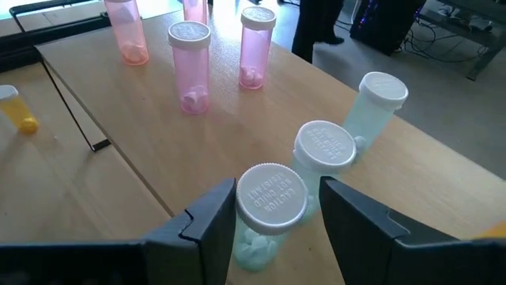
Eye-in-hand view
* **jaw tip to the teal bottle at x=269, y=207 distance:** 2.2 cm
